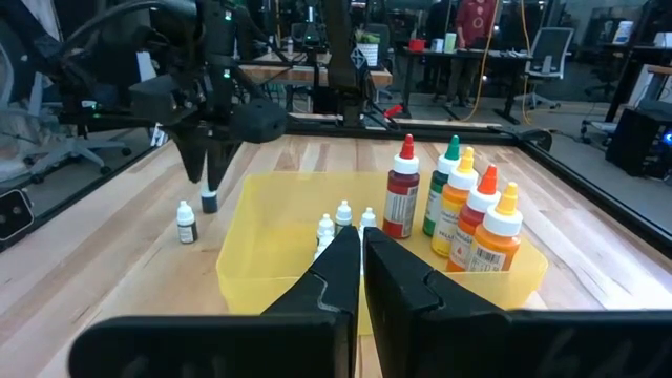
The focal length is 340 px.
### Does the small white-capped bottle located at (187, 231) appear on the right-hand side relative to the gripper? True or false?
false

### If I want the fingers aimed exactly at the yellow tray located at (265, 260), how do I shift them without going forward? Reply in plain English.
Move the gripper 8 centimeters to the left and 14 centimeters down.

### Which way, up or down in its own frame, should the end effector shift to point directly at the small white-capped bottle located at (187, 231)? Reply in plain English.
To aim directly at the small white-capped bottle located at (187, 231), the end effector must shift, in its own frame, down.

